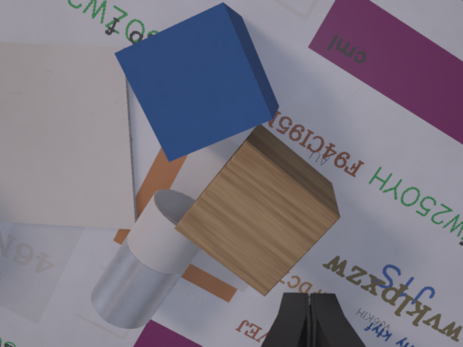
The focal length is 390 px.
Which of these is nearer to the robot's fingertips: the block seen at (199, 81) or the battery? battery
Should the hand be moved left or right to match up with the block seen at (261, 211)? left
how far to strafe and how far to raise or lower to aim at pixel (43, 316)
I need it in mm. left: 121; down: 5
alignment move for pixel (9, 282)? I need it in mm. left: 133; up: 12
